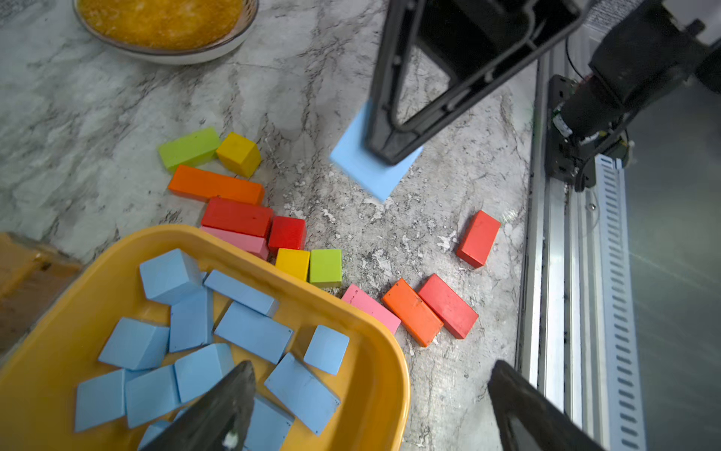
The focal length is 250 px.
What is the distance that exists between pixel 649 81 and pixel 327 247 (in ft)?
1.290

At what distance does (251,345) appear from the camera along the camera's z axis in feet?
0.691

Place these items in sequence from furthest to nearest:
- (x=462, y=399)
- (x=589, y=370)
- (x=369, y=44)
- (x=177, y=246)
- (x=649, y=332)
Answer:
1. (x=369, y=44)
2. (x=649, y=332)
3. (x=589, y=370)
4. (x=462, y=399)
5. (x=177, y=246)

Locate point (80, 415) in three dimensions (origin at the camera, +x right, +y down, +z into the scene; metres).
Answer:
(-0.193, 0.116, 0.169)

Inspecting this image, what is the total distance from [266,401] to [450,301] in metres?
0.185

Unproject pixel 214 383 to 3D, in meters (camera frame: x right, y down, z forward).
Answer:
(-0.049, 0.046, 0.081)

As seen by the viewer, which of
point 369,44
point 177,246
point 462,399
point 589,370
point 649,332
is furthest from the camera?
point 369,44

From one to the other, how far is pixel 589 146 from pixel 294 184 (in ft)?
1.389

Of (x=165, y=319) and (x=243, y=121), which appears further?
(x=243, y=121)

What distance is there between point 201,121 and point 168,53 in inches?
2.71

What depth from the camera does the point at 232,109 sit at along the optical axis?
1.020ft

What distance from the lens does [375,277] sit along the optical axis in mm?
267

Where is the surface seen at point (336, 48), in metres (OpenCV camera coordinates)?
(-0.048, -0.253, 0.375)

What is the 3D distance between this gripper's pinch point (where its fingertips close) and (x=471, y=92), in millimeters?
103

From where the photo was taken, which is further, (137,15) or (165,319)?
(137,15)

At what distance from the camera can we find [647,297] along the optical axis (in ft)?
1.016

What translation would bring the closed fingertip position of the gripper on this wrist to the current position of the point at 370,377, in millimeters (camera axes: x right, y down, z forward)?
(2, 73, 131)

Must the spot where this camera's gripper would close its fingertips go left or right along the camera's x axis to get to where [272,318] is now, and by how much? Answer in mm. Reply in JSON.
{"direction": "left", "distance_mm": 89}

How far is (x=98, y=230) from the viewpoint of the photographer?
0.241m

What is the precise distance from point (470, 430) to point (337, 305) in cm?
17.2

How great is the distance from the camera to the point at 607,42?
287mm

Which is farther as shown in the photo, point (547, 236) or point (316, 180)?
point (547, 236)

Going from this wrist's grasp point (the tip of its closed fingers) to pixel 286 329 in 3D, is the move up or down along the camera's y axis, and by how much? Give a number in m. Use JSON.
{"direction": "down", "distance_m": 0.031}

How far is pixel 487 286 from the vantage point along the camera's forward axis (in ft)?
0.928

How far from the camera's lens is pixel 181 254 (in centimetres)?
20.2

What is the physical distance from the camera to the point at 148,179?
0.265 metres

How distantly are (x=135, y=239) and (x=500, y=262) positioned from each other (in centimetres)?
34.4
